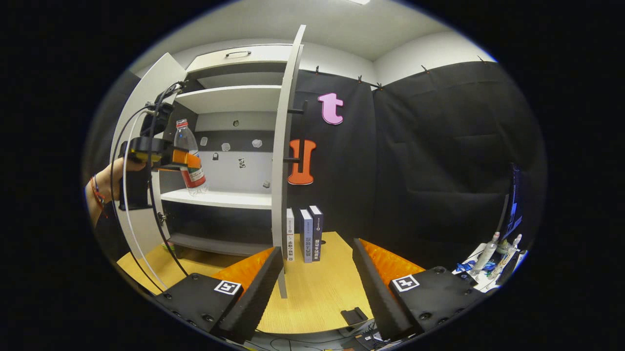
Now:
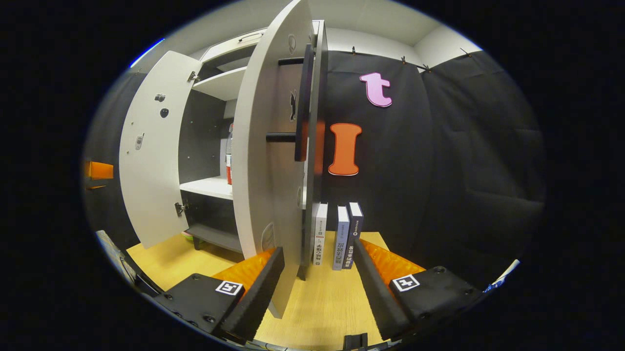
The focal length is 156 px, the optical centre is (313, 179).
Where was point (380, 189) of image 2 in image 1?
[332, 194]
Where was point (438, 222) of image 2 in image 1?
[387, 218]
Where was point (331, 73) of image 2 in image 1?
[295, 93]
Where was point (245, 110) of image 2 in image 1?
[279, 147]
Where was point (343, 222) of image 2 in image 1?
[308, 220]
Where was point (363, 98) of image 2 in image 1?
[319, 117]
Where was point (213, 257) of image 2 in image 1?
[195, 263]
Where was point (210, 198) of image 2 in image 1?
[184, 208]
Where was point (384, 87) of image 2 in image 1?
[337, 106]
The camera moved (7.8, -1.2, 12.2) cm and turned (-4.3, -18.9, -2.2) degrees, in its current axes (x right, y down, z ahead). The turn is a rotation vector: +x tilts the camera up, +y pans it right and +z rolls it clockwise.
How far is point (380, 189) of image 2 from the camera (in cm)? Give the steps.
In image 1: (332, 194)
Lens distortion: small
With the camera's turn undone = (332, 194) rotated by (4.3, 18.9, 2.2) degrees = (388, 185)
Disparity in x = 388 − 380 = 8 px, too small to triangulate
Estimated depth ≈ 85.4 cm
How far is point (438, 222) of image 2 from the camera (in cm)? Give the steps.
In image 1: (387, 218)
Lens distortion: too large to triangulate
Estimated depth ≈ 69.5 cm
